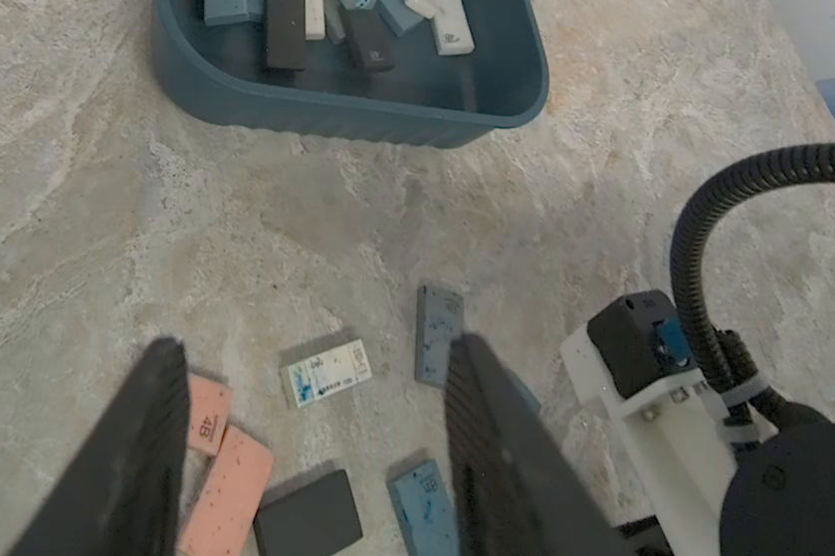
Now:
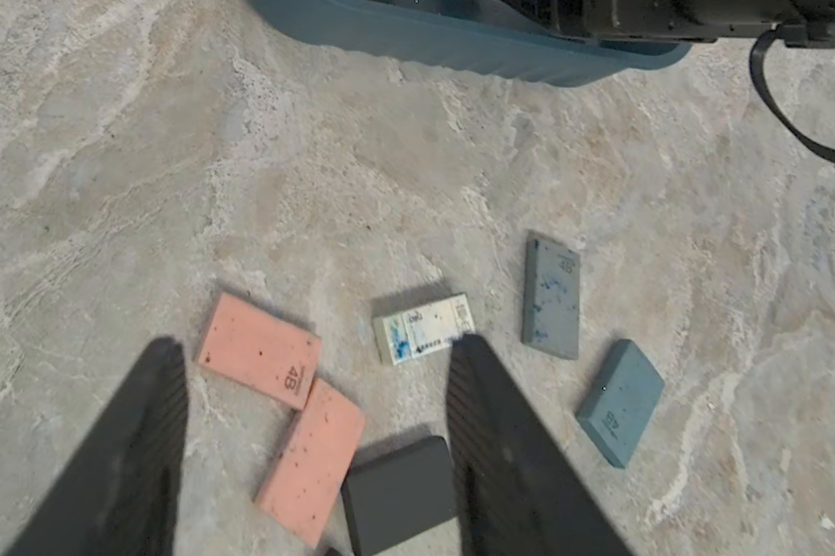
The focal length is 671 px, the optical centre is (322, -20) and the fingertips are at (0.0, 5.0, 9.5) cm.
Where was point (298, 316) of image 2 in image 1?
[211, 371]
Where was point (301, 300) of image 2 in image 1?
[214, 357]
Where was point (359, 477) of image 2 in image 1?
[269, 513]
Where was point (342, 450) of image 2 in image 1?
[253, 489]
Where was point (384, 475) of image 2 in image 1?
[292, 510]
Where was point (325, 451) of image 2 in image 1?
[238, 491]
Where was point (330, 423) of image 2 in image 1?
[242, 465]
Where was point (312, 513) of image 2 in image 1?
[226, 548]
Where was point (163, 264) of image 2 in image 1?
[87, 333]
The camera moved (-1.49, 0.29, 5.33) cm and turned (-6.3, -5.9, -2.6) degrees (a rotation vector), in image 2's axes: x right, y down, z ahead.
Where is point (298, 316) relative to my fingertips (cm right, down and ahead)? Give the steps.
Match in image 1: (211, 371)
Lens distortion: small, but non-square pixels can throw off triangulation
Depth ~ 27.3 cm
Right of the camera ~ -1.0 cm
Down from the camera ~ 12.8 cm
Offset = (right, down, depth) - fingertips = (-1.0, 12.8, 27.3) - (0.0, 5.0, 9.5) = (-1.0, 7.8, 17.8) cm
If I closed now, would that point be between the fingertips? no
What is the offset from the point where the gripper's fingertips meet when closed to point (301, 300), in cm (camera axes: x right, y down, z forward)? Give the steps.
Match in image 1: (214, 357)
Lens distortion: small, but non-square pixels can throw off triangulation
Depth ~ 27.6 cm
Right of the camera ~ -0.9 cm
Down from the camera ~ 12.3 cm
Offset = (right, down, depth) - fingertips = (-0.9, 12.3, 27.6) - (0.0, 5.0, 9.5) = (-0.9, 7.3, 18.1) cm
If I closed now, would that point be between the fingertips? no
